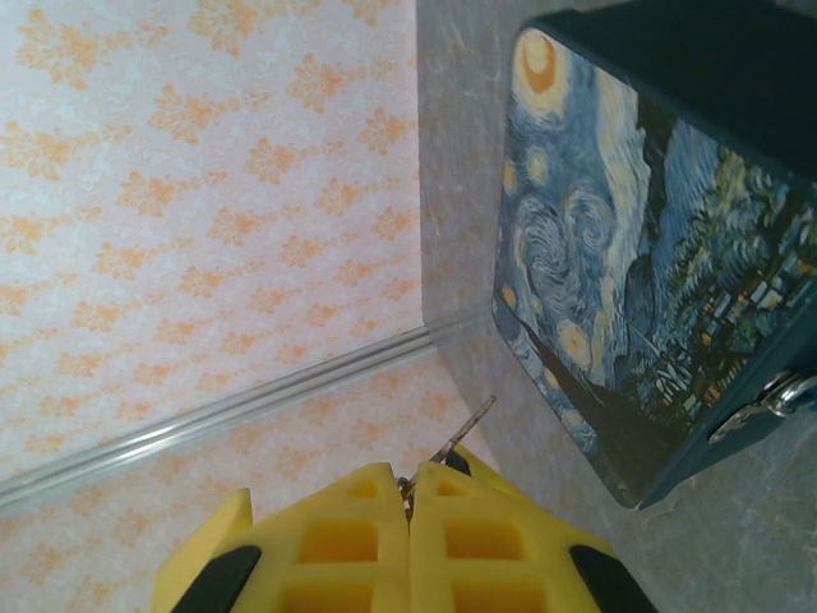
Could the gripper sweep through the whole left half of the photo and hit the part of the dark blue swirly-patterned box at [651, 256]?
no
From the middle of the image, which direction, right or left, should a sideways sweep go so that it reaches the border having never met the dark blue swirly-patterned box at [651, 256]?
left
